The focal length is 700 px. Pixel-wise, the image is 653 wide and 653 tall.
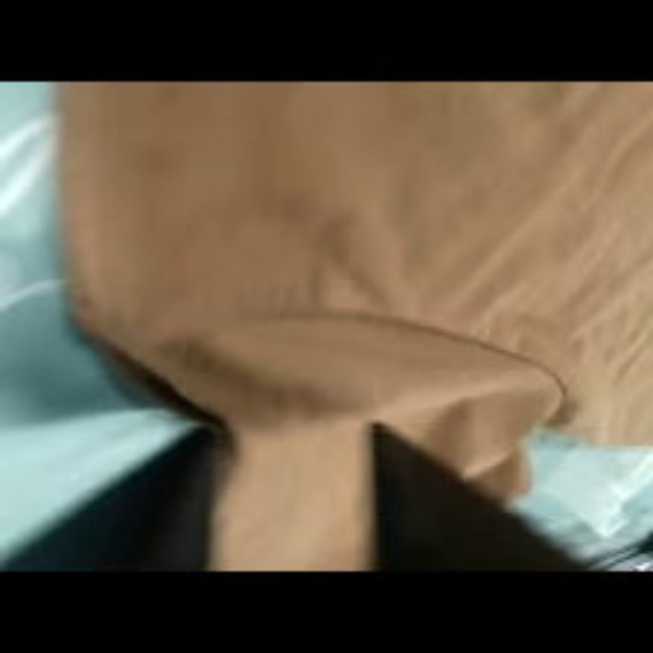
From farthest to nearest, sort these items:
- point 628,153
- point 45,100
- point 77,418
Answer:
1. point 628,153
2. point 77,418
3. point 45,100

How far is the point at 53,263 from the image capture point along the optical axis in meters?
0.126

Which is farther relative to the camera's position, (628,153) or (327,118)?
(628,153)

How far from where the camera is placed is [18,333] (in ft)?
0.428

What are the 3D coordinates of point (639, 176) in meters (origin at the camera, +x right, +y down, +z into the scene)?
(0.105, -0.051, 0.220)

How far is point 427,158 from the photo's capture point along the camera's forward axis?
162mm

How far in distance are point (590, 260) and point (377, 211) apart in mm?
107

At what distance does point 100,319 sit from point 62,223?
0.023 meters

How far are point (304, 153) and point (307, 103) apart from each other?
0.010 m

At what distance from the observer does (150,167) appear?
0.124 metres

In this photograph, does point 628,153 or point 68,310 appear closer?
point 68,310

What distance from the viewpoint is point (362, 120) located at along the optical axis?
14.5 centimetres

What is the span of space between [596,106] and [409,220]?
6.3 centimetres

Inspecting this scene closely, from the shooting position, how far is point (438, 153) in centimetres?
16.4

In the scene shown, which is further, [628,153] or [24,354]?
[628,153]

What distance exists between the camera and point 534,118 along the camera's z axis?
0.175 metres

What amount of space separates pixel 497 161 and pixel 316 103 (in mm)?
62

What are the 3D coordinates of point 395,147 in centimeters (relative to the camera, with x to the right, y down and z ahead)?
(2.0, -4.2, 15.5)

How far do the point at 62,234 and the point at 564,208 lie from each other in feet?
0.485

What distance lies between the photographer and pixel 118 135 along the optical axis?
0.118 m

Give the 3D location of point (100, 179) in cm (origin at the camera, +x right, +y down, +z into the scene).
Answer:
(-3.5, -2.7, 12.1)

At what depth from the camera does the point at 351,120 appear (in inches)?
5.64

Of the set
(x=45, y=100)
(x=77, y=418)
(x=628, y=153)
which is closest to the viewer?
(x=45, y=100)
